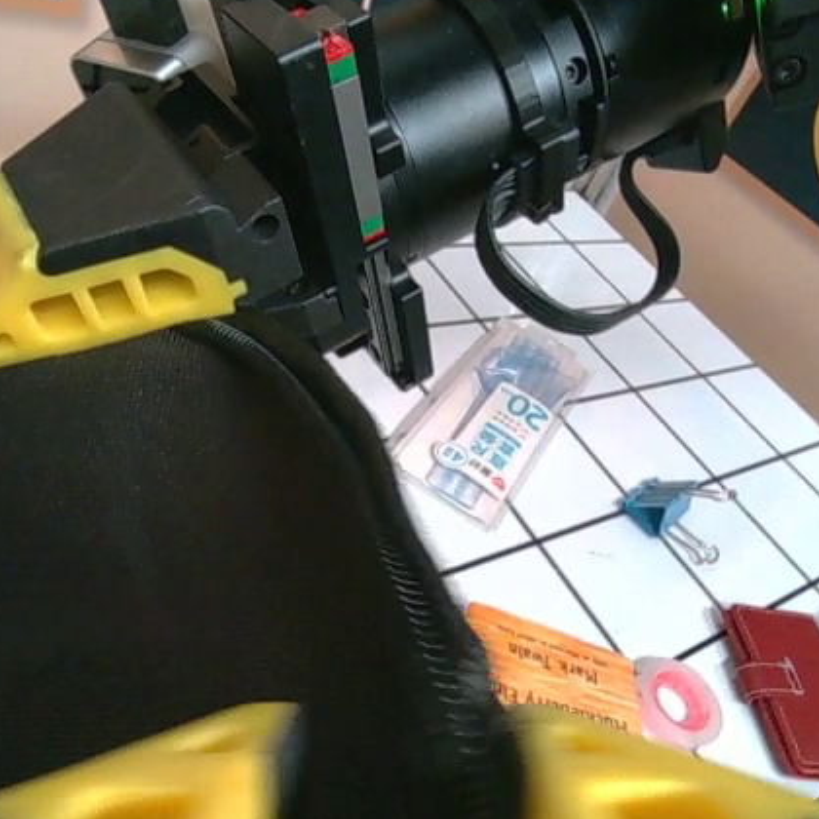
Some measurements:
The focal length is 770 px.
Please say whether the orange booklet appears left or right of the pink tape roll in the photo. Return JSON. -> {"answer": "left"}
Compared with the dark-red wallet, is the orange booklet on the right or the left in the picture? Return JSON. -> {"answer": "left"}
Does a forward move of 40 cm leave the gripper's fingertips short of the pink tape roll? Return JSON. -> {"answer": false}
So if the arm pushes the gripper 10 cm forward, do the fingertips end up past the dark-red wallet or not? Return JSON. -> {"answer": false}
